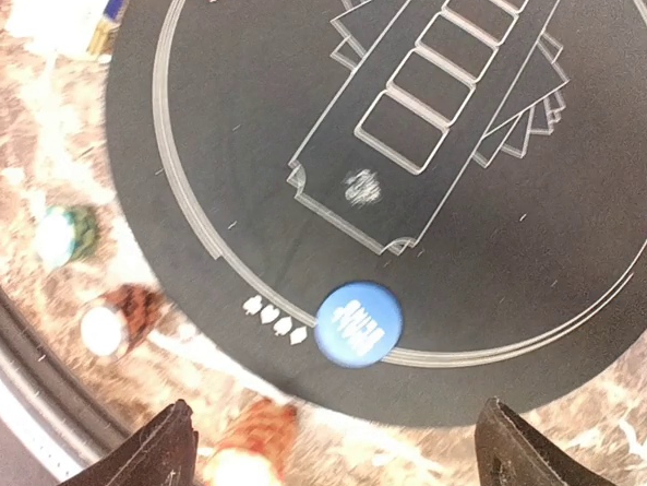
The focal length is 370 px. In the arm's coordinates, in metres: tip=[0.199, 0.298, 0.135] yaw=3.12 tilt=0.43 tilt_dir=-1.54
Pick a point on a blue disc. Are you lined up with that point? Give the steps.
Blue disc: at (360, 317)
Going straight down, the gripper lands at: (342, 325)
Offset right in the image ≈ 0.011 m
Offset up in the image ≈ 0.005 m
Image right, in the arm's axes = (cos(yaw), sin(yaw)) = (cos(3.12), sin(3.12)) = (-1.000, 0.022)
Image up, in the arm's axes = (-sin(yaw), cos(yaw)) = (-0.022, -1.000)
Move = offset right * image right + offset up * image up = 0.011 * (-1.000, 0.022) + 0.005 * (-0.022, -1.000) = (-0.011, -0.005) m
Target = tip + move = (0.199, 0.298) + (-0.011, -0.005) = (0.188, 0.293) m
Length of the move = sqrt((-0.011)^2 + (-0.005)^2) = 0.012 m
Lined up (within 0.02 m)? 0.012 < 0.02, so yes
